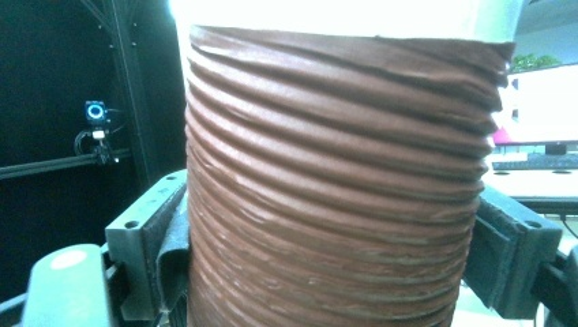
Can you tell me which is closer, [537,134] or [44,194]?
[44,194]

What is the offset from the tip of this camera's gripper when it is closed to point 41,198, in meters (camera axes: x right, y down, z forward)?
(-0.951, 0.126, 1.010)

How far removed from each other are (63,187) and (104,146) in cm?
22.5

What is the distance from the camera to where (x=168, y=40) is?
55.18 inches

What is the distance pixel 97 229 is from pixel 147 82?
0.711m

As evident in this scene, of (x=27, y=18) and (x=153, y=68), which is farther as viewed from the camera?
(x=153, y=68)

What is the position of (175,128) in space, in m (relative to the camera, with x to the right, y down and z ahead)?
(-0.561, -0.173, 1.468)

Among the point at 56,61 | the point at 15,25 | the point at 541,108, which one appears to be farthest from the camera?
the point at 541,108

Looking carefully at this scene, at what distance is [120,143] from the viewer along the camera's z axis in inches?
53.98

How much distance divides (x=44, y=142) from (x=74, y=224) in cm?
34.7

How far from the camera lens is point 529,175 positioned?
3.829 ft

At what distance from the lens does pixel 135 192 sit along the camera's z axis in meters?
1.448

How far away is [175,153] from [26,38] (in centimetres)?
69.2

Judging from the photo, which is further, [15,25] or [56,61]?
[56,61]

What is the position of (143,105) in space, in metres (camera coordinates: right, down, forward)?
(-0.684, -0.275, 1.398)

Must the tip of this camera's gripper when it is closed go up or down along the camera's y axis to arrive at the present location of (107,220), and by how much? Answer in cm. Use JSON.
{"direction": "down", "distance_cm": 24.8}

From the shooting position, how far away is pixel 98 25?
1.293m

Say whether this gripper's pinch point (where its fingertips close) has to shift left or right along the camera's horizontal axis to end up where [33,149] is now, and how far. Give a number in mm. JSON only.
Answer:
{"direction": "left", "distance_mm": 966}

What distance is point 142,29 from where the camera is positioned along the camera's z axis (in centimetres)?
137.8

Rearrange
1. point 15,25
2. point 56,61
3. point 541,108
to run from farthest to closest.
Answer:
point 541,108 > point 56,61 > point 15,25

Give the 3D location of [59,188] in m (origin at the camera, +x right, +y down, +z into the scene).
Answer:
(-0.914, 0.100, 1.173)

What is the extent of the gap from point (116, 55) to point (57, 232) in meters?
0.788

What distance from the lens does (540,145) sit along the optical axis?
1.363m

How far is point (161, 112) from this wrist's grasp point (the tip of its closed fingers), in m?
1.502

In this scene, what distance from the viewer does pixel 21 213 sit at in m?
1.068

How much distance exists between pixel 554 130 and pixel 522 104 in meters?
0.169

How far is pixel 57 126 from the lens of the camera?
3.830 feet
